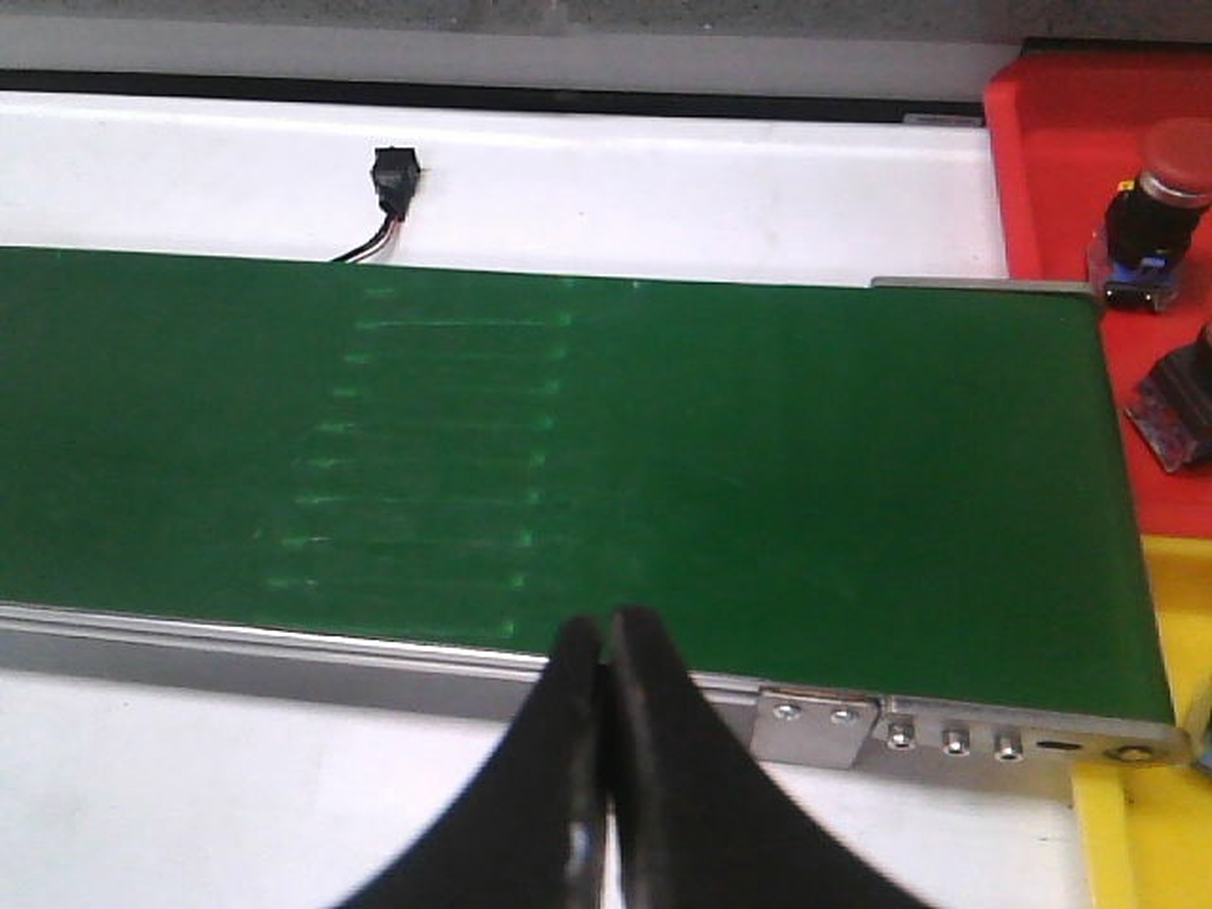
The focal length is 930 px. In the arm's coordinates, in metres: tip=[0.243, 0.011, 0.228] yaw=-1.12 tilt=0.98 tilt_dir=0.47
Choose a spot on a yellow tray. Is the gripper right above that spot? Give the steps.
Yellow tray: at (1146, 819)
Going straight down, the gripper lands at: (645, 903)
Offset right in the picture ≈ 0.161 m
Offset up in the picture ≈ 0.031 m
Picture right, in the arm's axes = (cos(yaw), sin(yaw)) = (cos(-1.12), sin(-1.12)) = (0.436, -0.900)
Picture up, in the arm's axes = (-sin(yaw), cos(yaw)) = (0.900, 0.436)
Move = offset right · picture right + offset up · picture up = 0.161 · (0.436, -0.900) + 0.031 · (0.900, 0.436) = (0.098, -0.131) m
Goal = tip + move = (0.243, 0.011) + (0.098, -0.131) = (0.341, -0.120) m
Distance to move = √(0.098² + (-0.131)²) = 0.164 m
Lined up (within 0.02 m)? 0.164 ≥ 0.02, so no
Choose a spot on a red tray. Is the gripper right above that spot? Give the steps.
Red tray: at (1070, 114)
Going straight down, the gripper lands at: (645, 903)
Offset right in the picture ≈ 0.221 m
Offset up in the picture ≈ 0.347 m
Picture right, in the arm's axes = (cos(yaw), sin(yaw)) = (cos(-1.12), sin(-1.12)) = (0.436, -0.900)
Picture up, in the arm's axes = (-sin(yaw), cos(yaw)) = (0.900, 0.436)
Move = offset right · picture right + offset up · picture up = 0.221 · (0.436, -0.900) + 0.347 · (0.900, 0.436) = (0.409, -0.048) m
Goal = tip + move = (0.243, 0.011) + (0.409, -0.048) = (0.652, -0.037) m
Distance to move = √(0.409² + (-0.048)²) = 0.412 m
Lined up (within 0.02 m)? 0.412 ≥ 0.02, so no
